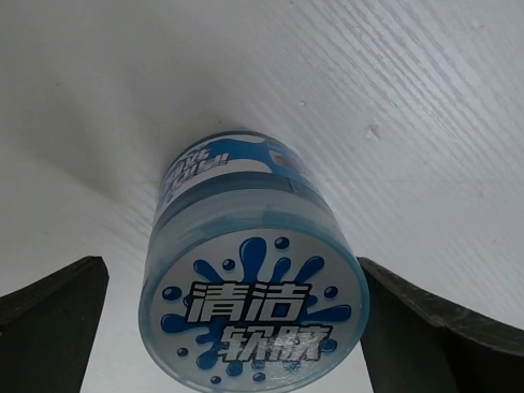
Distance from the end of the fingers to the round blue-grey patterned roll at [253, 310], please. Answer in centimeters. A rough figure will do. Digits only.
4
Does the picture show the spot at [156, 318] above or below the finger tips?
below
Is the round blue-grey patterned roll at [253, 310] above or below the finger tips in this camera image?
below
